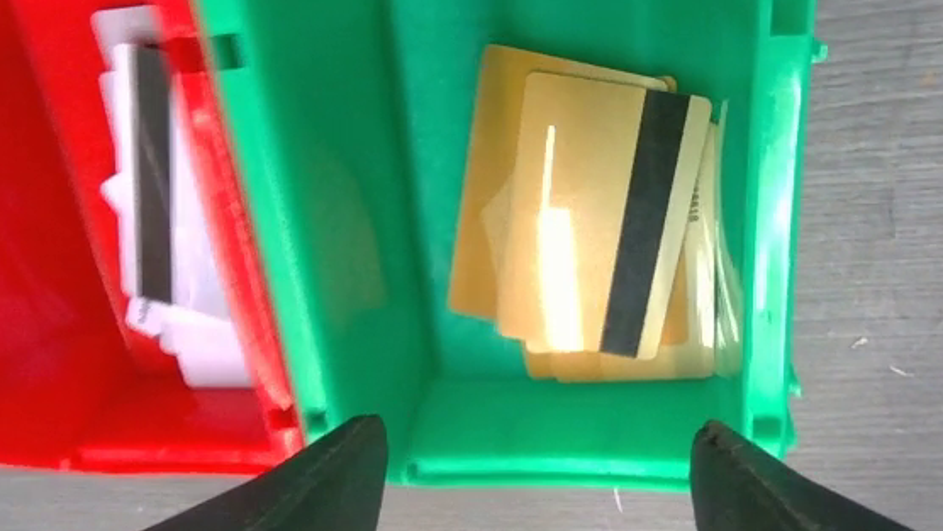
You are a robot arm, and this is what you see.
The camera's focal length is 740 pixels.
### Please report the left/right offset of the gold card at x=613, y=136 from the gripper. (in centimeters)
2.2 centimeters to the right

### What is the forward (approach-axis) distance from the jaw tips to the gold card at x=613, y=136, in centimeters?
9.9 centimeters

